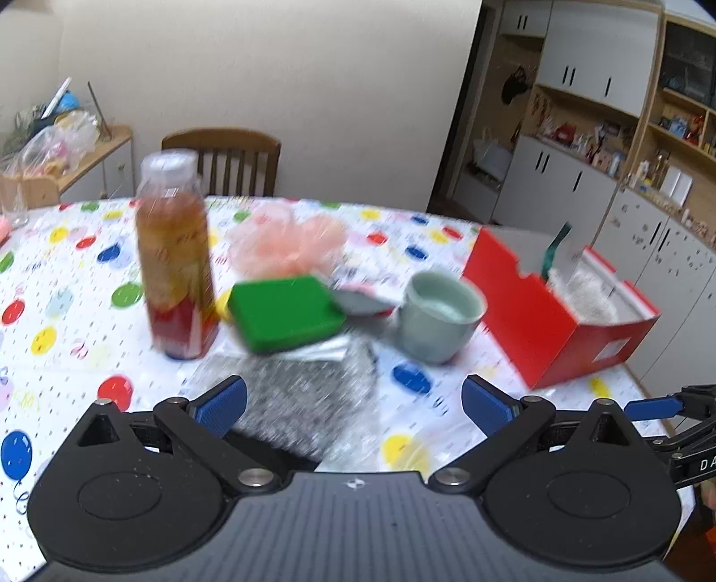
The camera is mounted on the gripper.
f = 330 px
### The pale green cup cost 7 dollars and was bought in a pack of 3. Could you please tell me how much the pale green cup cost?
The pale green cup cost 7 dollars.

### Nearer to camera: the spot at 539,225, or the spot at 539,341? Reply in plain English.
The spot at 539,341 is closest.

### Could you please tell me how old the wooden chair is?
I'm afraid I can't tell the chair's age from the photo.

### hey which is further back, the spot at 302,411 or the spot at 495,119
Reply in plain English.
The spot at 495,119 is deeper.

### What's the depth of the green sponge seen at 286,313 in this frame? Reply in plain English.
It's about 31.0cm away.

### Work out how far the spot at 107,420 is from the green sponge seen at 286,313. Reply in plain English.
About 23.8cm, straight-line.

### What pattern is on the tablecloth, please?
Colourful balloons and small lettering

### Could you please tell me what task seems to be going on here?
Handling items on a table

